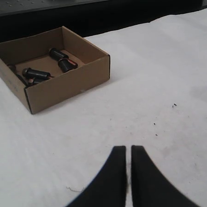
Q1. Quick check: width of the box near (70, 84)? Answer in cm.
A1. 15.6

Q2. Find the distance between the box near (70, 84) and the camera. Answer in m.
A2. 0.352

